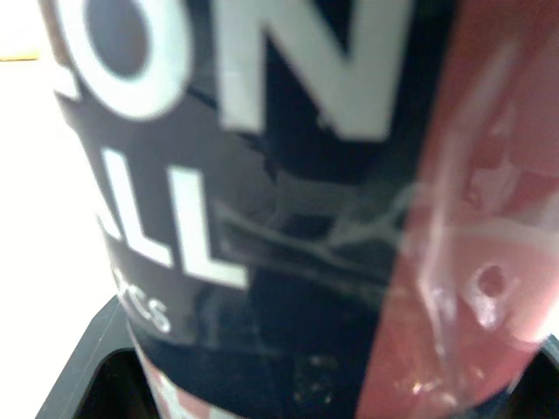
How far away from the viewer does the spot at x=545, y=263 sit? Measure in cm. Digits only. 5.4
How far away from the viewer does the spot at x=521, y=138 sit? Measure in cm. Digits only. 4.3
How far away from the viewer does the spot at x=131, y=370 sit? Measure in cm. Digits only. 6.4
